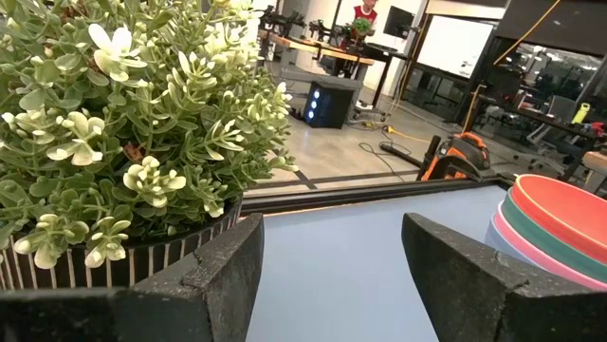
> Q: in the tool frame, how should the end effector translate to align with the green bowl near (579, 261)? Answer in metres. Use a full sentence.
The horizontal and vertical correction to target the green bowl near (579, 261) is 0.25 m right and 0.12 m down.
> What's the fingertip-to-target distance if the target is the red bowl near (563, 208)? Answer in metres. Use a full sentence.
The distance separating the red bowl near (563, 208) from the fingertips is 0.41 m.
